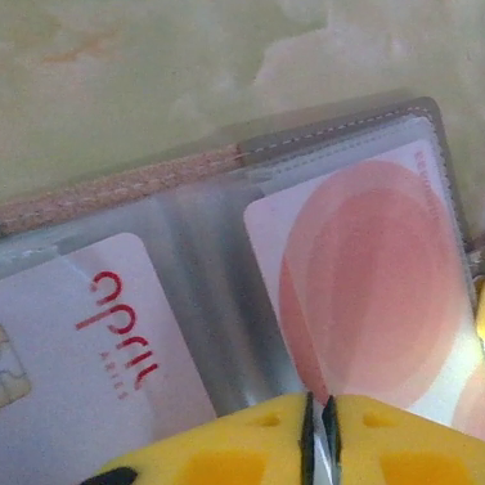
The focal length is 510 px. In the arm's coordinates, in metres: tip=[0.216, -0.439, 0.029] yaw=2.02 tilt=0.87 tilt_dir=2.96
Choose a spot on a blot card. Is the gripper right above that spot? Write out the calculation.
Blot card: at (382, 269)
Going straight down, the gripper lands at: (318, 386)
Gap right in the image: about 0.015 m
Gap up in the image: about 0.023 m
Image right, in the arm's axes = (cos(yaw), sin(yaw)) = (cos(2.02), sin(2.02)) = (-0.434, 0.901)
Image up, in the arm's axes = (-sin(yaw), cos(yaw)) = (-0.901, -0.434)
Move = gap right * image right + gap up * image up = 0.015 * (-0.434, 0.901) + 0.023 * (-0.901, -0.434) = (-0.027, 0.004) m
Target = tip + move = (0.216, -0.439) + (-0.027, 0.004) = (0.189, -0.435) m
Distance to move = sqrt((-0.027)^2 + 0.004^2) = 0.027 m
Lined up (within 0.02 m)? 0.027 >= 0.02, so no
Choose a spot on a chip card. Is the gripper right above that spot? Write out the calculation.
Chip card: at (48, 346)
Going straight down, the gripper lands at: (318, 386)
Gap right in the image: about -0.047 m
Gap up in the image: about 0.008 m
Image right, in the arm's axes = (cos(yaw), sin(yaw)) = (cos(2.02), sin(2.02)) = (-0.434, 0.901)
Image up, in the arm's axes = (-sin(yaw), cos(yaw)) = (-0.901, -0.434)
Move = gap right * image right + gap up * image up = -0.047 * (-0.434, 0.901) + 0.008 * (-0.901, -0.434) = (0.013, -0.046) m
Target = tip + move = (0.216, -0.439) + (0.013, -0.046) = (0.229, -0.485) m
Distance to move = sqrt(0.013^2 + (-0.046)^2) = 0.048 m
Lined up (within 0.02 m)? 0.048 >= 0.02, so no
